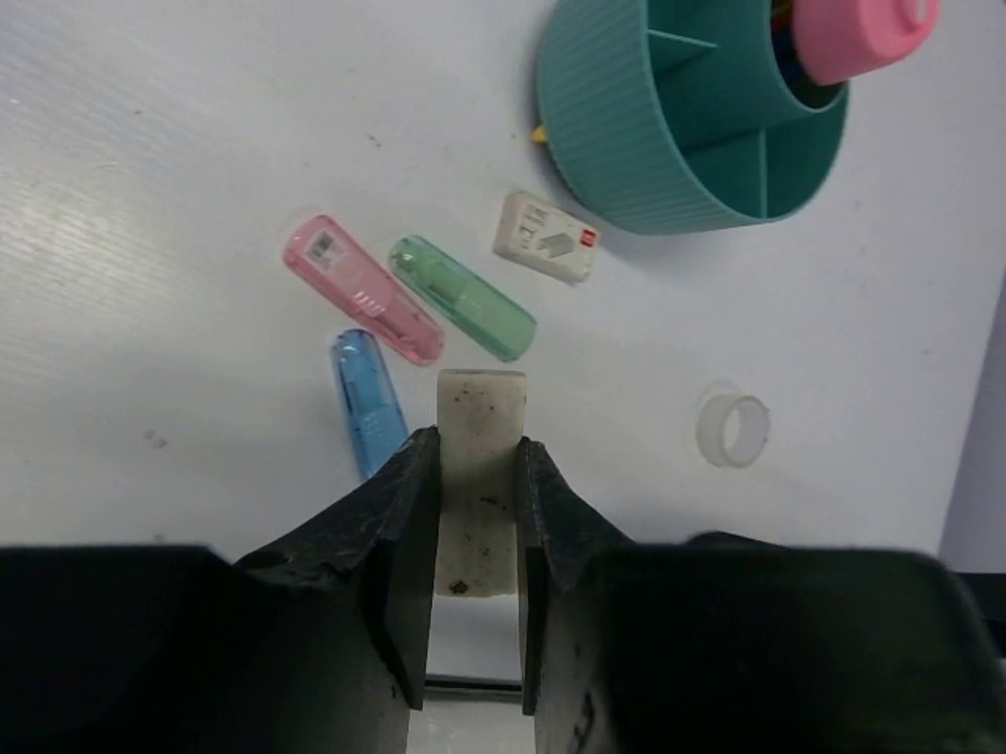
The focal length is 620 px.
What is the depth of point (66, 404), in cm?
22.7
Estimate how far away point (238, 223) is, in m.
0.254
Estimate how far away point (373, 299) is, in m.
0.275
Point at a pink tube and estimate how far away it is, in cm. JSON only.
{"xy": [859, 33], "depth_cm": 22.6}
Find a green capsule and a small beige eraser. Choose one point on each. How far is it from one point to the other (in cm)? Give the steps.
Green capsule: at (461, 296), depth ~ 29.9 cm
Small beige eraser: at (481, 472), depth ~ 14.4 cm
Difference in the image plane ~ 6.5 cm
Depth difference = 29.9 - 14.4 = 15.5 cm
Straight-line distance = sqrt(difference in the image plane**2 + depth difference**2) = sqrt(6.5**2 + 15.5**2) = 16.8 cm
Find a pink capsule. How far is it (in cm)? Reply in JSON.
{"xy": [362, 288], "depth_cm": 27.2}
